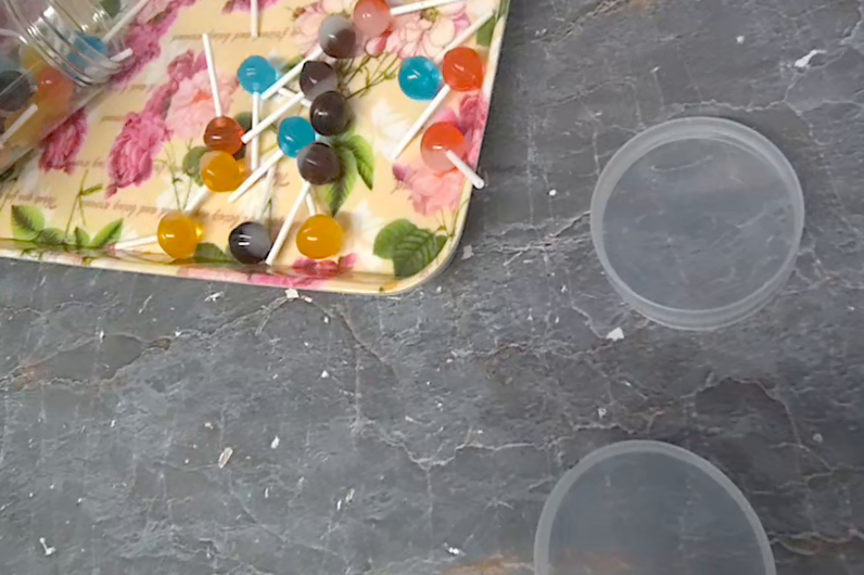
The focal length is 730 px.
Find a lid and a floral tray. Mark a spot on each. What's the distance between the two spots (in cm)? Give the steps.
Lid: at (694, 209), depth ~ 20.5 cm
Floral tray: at (86, 195), depth ~ 30.8 cm
Offset in the image plane ~ 21.8 cm
Depth offset = 30.8 - 20.5 = 10.3 cm
Total distance = sqrt(offset in the image plane**2 + depth offset**2) = sqrt(21.8**2 + 10.3**2) = 24.1 cm
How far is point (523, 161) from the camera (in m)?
0.238
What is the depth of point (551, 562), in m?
0.188
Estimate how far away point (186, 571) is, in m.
0.231
